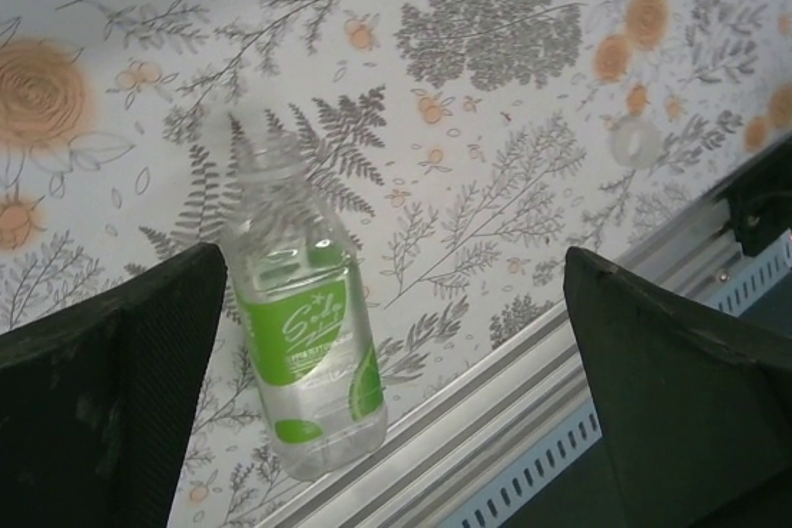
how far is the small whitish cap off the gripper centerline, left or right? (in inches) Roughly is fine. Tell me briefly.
7 inches right or so.
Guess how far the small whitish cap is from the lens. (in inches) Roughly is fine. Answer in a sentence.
That's 16 inches.
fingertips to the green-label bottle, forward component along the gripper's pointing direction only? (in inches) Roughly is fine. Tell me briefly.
Something like 1 inch.
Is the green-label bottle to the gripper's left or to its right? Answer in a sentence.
It's left for the green-label bottle.
